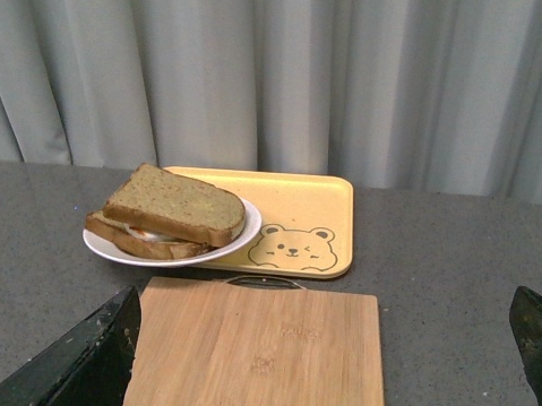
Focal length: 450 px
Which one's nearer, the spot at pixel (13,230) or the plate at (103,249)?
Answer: The plate at (103,249), it seems.
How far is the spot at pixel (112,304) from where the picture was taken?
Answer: About 9.0 cm from the camera.
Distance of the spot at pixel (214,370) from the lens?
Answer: It's roughly 39.1 cm from the lens.
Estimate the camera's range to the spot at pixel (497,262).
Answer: Looks like 53.1 cm.
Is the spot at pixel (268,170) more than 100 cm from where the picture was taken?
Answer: no
